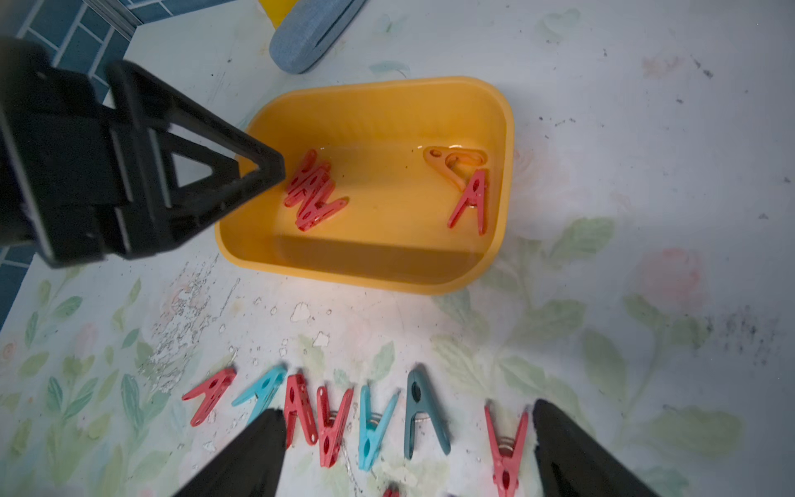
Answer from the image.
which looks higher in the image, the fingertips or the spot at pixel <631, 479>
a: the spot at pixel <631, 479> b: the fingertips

b: the fingertips

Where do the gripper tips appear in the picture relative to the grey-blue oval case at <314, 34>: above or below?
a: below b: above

a: below

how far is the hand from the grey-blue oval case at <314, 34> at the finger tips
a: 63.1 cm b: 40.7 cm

b: 40.7 cm

